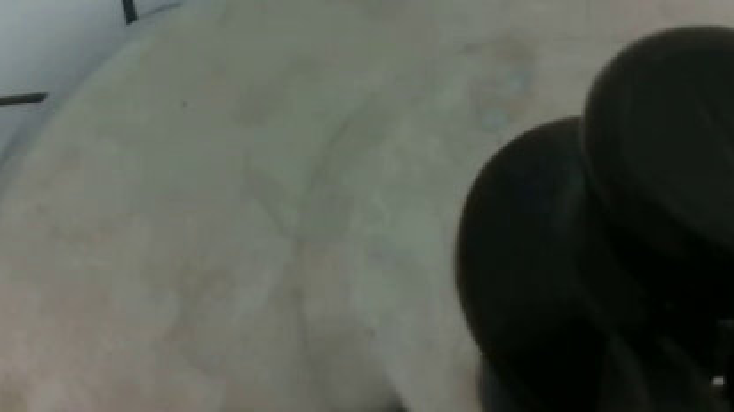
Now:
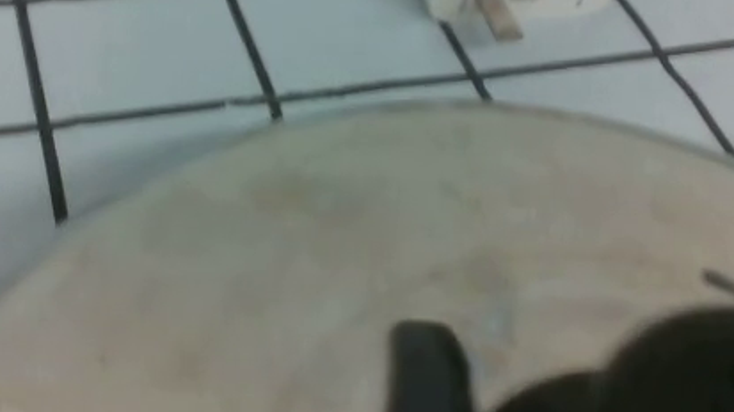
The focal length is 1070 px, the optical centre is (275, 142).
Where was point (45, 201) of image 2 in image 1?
[119, 15]
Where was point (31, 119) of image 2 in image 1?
out of view
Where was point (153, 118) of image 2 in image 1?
out of view
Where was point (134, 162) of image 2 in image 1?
out of view
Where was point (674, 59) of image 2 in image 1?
out of view
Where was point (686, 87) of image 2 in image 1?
out of view
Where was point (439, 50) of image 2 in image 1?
out of view
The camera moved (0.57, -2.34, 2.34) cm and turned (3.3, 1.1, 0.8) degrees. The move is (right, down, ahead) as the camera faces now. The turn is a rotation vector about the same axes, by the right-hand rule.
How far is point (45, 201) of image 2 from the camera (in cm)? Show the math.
Same point in image 1: (119, 15)
Lens distortion: small
With the camera's turn undone = (119, 15) rotated by (-3.3, -1.1, -0.8) degrees = (97, 79)
Shift in y = 79 - 201 = -122 px
Pixels from centre = 79 - 142 = -63 px
Depth = (focal length * move down - pixels from centre * move ahead) / shift = (1070 * (-2.34) - (-63) * 2.34) / (-122) = (-2503.8 - (-147.42)) / (-122) = -2356.38 / (-122) = 19.3 cm
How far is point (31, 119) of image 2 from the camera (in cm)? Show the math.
Same point in image 1: out of view, so can't triangulate
Estimated depth ≈ 21.1 cm
